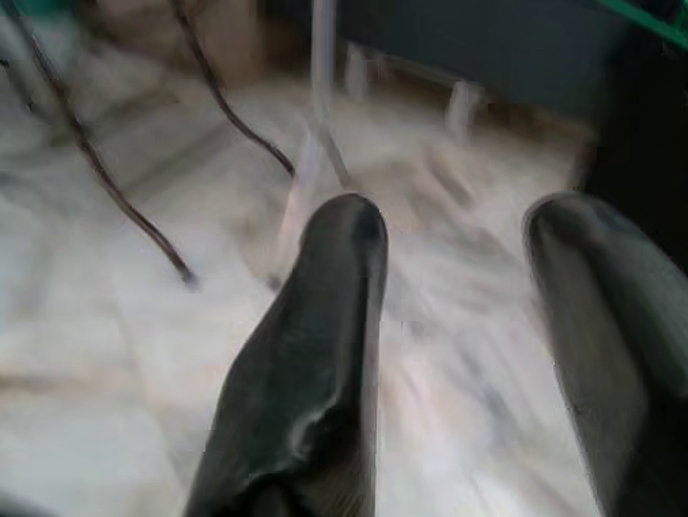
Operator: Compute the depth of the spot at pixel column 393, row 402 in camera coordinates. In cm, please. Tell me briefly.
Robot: The camera sees the spot at pixel column 393, row 402 at a depth of 100.9 centimetres.
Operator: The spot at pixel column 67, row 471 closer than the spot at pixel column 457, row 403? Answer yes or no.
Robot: yes
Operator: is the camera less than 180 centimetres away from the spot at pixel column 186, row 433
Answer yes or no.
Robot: yes
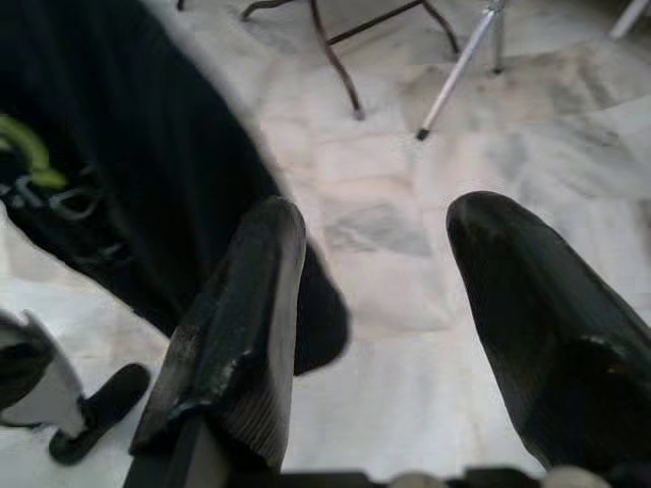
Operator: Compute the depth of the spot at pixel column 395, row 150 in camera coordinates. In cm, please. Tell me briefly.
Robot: The camera sees the spot at pixel column 395, row 150 at a depth of 110.1 centimetres.
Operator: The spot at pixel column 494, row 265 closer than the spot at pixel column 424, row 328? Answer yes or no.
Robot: yes
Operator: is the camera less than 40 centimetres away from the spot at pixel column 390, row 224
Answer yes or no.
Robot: no
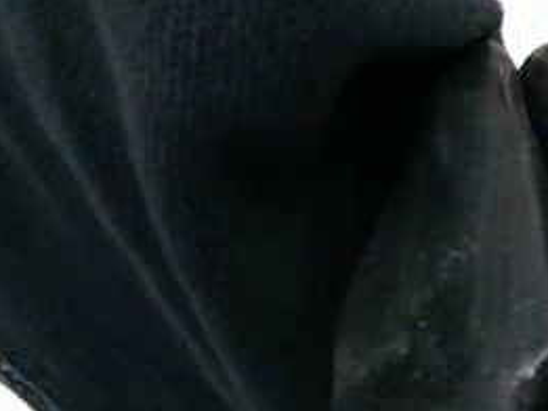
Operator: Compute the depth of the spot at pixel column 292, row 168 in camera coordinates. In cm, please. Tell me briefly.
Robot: The camera sees the spot at pixel column 292, row 168 at a depth of 7.2 centimetres.
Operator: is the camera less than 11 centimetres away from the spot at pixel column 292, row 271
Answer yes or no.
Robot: yes
